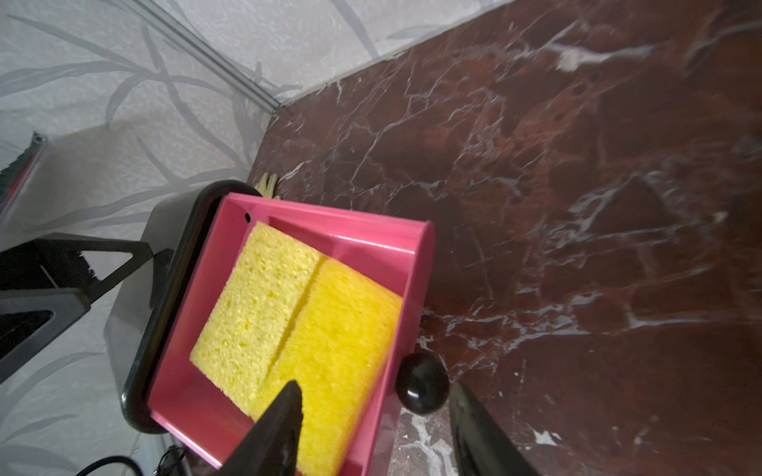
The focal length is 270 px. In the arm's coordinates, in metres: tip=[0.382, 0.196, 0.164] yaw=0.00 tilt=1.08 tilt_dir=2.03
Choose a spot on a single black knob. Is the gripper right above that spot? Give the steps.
Single black knob: pixel (420, 382)
Where the gripper would land: (504, 386)
Error right in the image ~ -0.012 m
Error up in the image ~ 0.003 m
Image right, in the arm's axes = (cos(yaw), sin(yaw)) = (cos(0.00), sin(0.00)) = (1.000, 0.000)
Image up, in the arm's axes = (-sin(yaw), cos(yaw)) = (0.000, 1.000)
Move = error right * image right + error up * image up = -0.012 * (1.000, 0.000) + 0.003 * (0.000, 1.000) = (-0.012, 0.003) m
Target = tip + move = (0.382, 0.196) + (-0.012, 0.003) = (0.370, 0.199) m
Length of the move = sqrt((-0.012)**2 + 0.003**2) = 0.012 m
Lined up (within 0.02 m)? 0.012 < 0.02, so yes
